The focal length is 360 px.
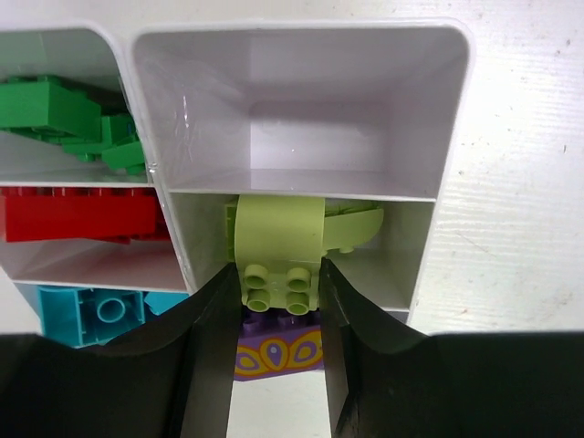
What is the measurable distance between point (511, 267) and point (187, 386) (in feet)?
0.737

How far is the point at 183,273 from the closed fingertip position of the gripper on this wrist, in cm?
4.1

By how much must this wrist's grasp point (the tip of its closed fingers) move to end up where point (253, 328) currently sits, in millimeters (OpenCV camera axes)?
(-12, 27, 7)

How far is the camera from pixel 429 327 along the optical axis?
0.797ft

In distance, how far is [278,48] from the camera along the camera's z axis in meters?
0.111

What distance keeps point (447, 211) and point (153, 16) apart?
0.729 feet

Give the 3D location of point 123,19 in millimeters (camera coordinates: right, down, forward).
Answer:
(-109, -129, 228)

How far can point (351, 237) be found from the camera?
0.654ft

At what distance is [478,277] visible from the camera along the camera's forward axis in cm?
23.2

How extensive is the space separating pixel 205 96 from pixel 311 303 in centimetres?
9.5

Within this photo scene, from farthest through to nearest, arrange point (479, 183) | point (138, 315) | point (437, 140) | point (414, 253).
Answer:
point (479, 183), point (138, 315), point (414, 253), point (437, 140)

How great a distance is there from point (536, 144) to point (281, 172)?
0.499 feet

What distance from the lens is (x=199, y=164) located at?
15.0cm

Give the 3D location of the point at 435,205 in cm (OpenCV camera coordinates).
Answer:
(4.7, -0.5, 11.8)

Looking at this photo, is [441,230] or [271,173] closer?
[271,173]

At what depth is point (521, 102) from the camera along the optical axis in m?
0.208

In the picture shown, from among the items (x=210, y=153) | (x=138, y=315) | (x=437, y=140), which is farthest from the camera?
(x=138, y=315)

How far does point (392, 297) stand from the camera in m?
0.158

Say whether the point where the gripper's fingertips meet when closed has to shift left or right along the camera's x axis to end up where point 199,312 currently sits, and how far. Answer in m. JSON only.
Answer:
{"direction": "left", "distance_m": 0.019}

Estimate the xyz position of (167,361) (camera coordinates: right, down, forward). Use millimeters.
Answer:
(-21, 24, 60)

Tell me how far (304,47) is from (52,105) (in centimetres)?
11.5

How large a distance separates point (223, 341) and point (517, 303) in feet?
0.690

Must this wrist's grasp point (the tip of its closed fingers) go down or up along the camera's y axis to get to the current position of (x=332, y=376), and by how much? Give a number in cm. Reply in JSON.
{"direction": "down", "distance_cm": 2.2}

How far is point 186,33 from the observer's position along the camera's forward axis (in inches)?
3.80

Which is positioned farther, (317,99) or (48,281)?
(317,99)

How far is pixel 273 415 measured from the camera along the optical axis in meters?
0.273

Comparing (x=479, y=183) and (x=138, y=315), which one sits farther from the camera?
(x=479, y=183)
